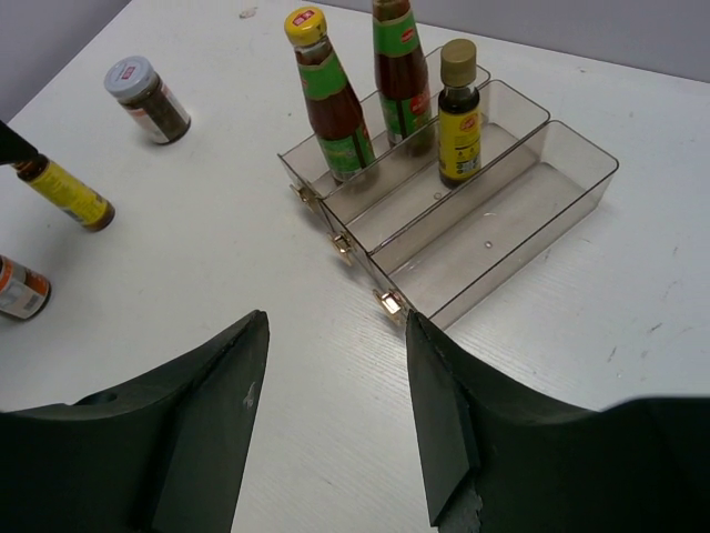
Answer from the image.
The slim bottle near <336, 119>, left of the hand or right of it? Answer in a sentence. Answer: To grasp the slim bottle near <336, 119>, the jaws have to slide left.
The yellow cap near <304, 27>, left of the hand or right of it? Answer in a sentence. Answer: To grasp the yellow cap near <304, 27>, the jaws have to slide left.
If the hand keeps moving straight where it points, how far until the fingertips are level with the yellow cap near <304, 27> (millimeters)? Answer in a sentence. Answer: Counting only the direction the gripper points, the yellow cap near <304, 27> is ahead of the jaw tips by 275 millimeters.
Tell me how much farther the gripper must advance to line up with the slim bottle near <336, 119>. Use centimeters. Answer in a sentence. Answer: The fingertips would come level with the slim bottle near <336, 119> after a forward move of 28.2 centimeters.
